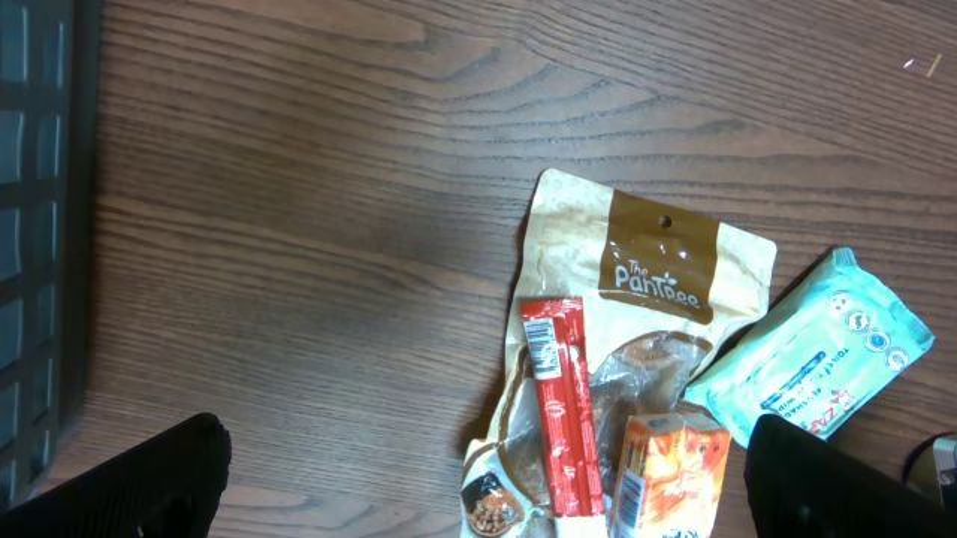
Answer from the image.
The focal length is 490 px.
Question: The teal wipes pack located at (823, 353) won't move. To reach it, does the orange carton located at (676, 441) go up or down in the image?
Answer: Up.

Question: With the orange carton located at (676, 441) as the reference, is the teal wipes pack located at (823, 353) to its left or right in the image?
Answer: Right.

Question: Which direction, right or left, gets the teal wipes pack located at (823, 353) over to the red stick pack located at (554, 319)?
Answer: Left.

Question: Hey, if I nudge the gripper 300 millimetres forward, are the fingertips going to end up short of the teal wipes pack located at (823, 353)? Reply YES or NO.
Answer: NO.

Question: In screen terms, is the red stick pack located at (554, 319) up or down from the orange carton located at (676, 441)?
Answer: Up.

